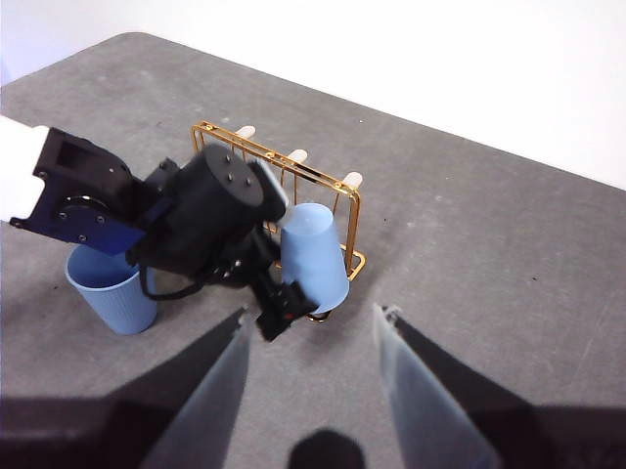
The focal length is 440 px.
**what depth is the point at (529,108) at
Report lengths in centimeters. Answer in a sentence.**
Seen from the camera, the point at (529,108) lies at a depth of 74.8 cm.

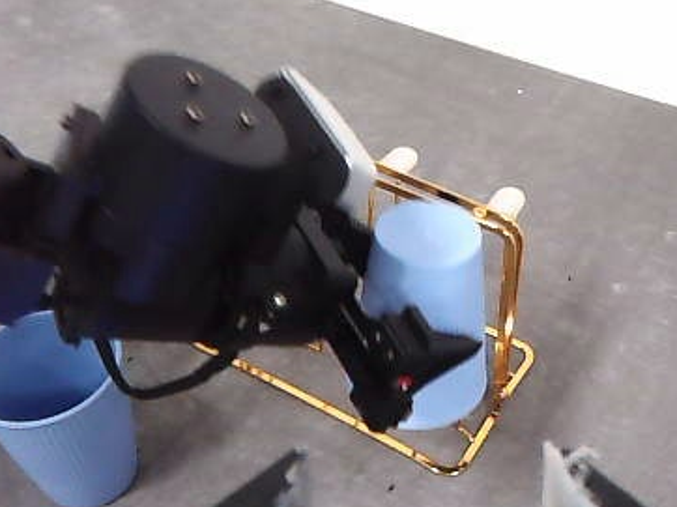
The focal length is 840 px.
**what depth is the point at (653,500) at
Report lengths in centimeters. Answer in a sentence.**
Seen from the camera, the point at (653,500) lies at a depth of 51.0 cm.

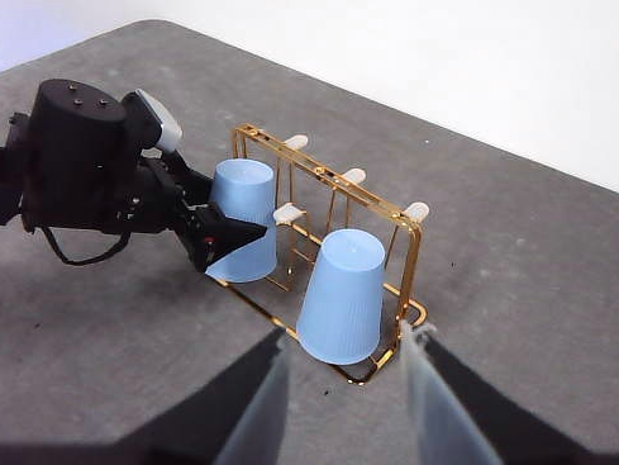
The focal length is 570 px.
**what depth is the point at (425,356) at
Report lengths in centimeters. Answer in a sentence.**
Seen from the camera, the point at (425,356) lies at a depth of 11.2 cm.

